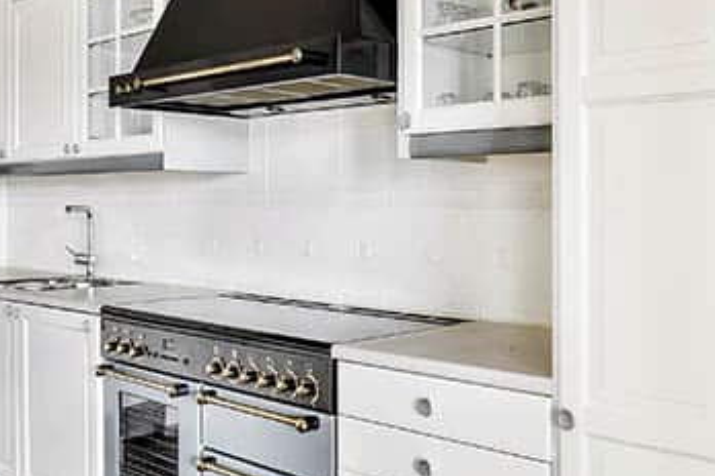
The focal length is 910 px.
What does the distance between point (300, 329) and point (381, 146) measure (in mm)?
746

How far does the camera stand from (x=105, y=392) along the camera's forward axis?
320 cm

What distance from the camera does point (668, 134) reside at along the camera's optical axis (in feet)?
5.40

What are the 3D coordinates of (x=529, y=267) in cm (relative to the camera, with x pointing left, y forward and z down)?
(-50, 261, 9)

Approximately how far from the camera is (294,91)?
289cm

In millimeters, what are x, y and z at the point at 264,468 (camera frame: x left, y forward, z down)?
(255, 2561, 641)

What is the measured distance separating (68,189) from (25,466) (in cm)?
152

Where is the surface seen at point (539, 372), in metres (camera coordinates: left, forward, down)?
(-0.39, 1.93, 0.29)

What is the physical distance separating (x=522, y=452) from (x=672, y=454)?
34 cm

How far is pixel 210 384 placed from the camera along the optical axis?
2.73 meters

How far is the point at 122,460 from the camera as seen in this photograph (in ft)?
10.3

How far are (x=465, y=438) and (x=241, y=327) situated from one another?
88 centimetres

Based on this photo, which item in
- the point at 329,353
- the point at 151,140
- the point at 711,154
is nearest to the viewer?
the point at 711,154

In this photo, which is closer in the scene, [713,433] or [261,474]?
[713,433]

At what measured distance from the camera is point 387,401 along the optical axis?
219 centimetres

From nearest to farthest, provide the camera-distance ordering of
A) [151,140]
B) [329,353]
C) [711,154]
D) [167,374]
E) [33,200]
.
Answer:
[711,154] < [329,353] < [167,374] < [151,140] < [33,200]

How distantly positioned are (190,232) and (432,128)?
1.74m

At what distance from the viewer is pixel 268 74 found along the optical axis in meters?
2.60

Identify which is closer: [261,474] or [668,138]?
[668,138]

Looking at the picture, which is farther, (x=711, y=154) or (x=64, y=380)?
(x=64, y=380)

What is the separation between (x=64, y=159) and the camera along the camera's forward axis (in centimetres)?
393

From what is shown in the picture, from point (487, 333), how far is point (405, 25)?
88 cm

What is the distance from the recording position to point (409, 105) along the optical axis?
8.17 ft
